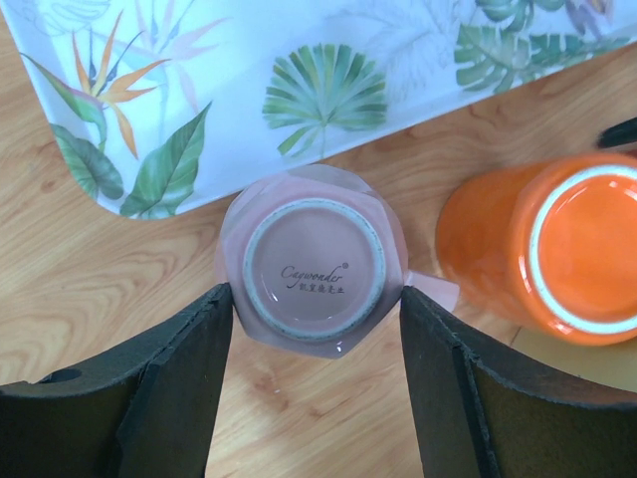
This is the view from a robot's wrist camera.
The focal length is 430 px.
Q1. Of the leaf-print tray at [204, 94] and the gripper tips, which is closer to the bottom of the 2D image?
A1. The gripper tips are closer to the bottom edge than the leaf-print tray at [204, 94].

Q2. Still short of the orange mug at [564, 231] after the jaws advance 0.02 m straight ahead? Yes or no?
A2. yes

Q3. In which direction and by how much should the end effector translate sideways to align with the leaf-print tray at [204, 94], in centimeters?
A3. Roughly 6.4 cm left for the leaf-print tray at [204, 94].

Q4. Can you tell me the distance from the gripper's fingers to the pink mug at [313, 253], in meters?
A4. That's about 0.015 m.

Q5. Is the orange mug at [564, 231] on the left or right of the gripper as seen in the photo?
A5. Right, that's it.

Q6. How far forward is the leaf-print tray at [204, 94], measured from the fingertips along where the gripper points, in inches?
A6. 5.4 in forward.

